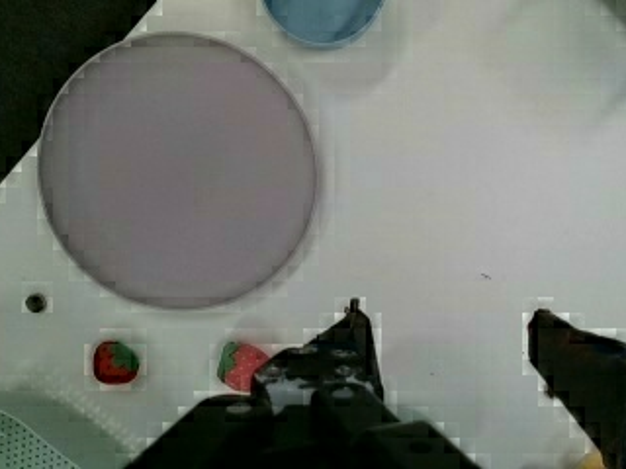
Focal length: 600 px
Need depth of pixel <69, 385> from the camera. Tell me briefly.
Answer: It's 21.0 in away.
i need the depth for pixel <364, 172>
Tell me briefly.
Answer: Its depth is about 20.9 in.
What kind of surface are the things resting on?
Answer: They are on a plain, whitish surface.
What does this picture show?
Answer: A robot gripper is over a pale surface with a large round plate, toy strawberries, part of a blue dish and part of a pale green perforated container.
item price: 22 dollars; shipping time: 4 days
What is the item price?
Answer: 22 dollars
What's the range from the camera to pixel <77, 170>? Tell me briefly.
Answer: It's roughly 20.1 in from the lens.
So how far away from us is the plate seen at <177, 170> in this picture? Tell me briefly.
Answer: I'd say 20.3 in.
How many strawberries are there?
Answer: Two
